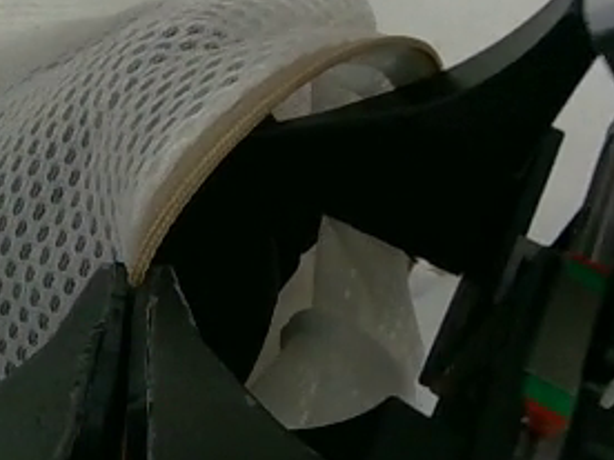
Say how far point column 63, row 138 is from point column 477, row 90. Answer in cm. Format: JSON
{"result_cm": 8.9}
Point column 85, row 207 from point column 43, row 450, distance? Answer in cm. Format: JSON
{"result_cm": 8.4}
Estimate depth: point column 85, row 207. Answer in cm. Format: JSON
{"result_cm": 15.3}
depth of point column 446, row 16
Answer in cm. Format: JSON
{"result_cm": 37.8}
